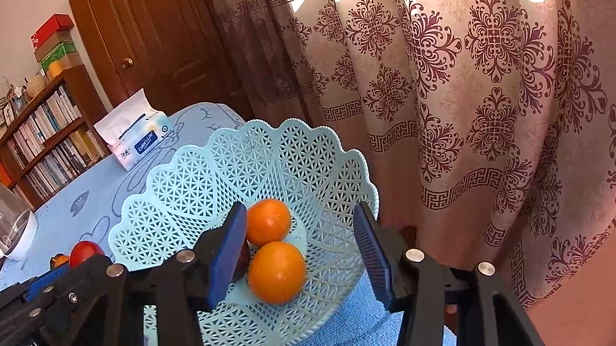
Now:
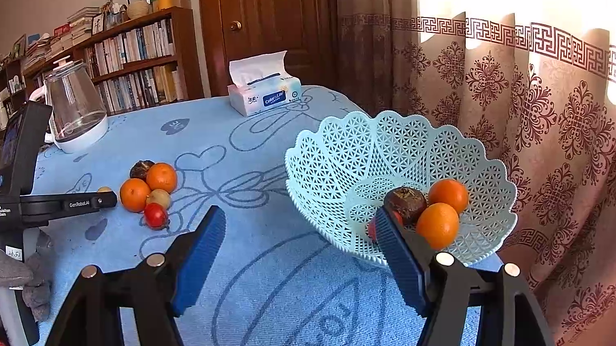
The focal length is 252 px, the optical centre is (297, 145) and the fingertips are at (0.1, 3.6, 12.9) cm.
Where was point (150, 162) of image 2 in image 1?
[59, 255]
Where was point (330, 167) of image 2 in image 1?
[171, 221]
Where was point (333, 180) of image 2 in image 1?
[177, 234]
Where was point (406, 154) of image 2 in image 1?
[254, 171]
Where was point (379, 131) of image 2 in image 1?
[216, 156]
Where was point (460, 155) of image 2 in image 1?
[313, 152]
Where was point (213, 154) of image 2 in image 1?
[101, 228]
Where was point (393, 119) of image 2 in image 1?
[227, 136]
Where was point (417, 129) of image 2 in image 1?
[258, 137]
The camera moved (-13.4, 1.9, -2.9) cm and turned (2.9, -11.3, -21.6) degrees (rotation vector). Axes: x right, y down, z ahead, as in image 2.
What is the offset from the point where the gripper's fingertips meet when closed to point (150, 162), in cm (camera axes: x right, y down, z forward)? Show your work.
Match in image 1: (59, 255)
Lens distortion: too large to triangulate
Depth ≈ 30.1 cm
Right of the camera ≈ -20.1 cm
Down from the camera ≈ 2.3 cm
Offset = (right, down, depth) - fingertips = (-20.1, 2.3, 30.1) - (0.1, 3.6, 12.9) = (-20.2, -1.3, 17.2) cm
Between the fingers? no
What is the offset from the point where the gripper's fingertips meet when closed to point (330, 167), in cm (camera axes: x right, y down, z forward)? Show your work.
Match in image 1: (171, 221)
Lens distortion: too large to triangulate
Depth ≈ 26.1 cm
Right of the camera = (x - centre x) × depth / focal length = (330 - 297) × 26.1 / 252 = 3.4 cm
Down from the camera = (y - centre y) × depth / focal length = (167 - 145) × 26.1 / 252 = 2.3 cm
Offset = (right, down, depth) - fingertips = (3.4, 2.3, 26.1) - (0.1, 3.6, 12.9) = (3.3, -1.3, 13.2) cm
Between the fingers? no
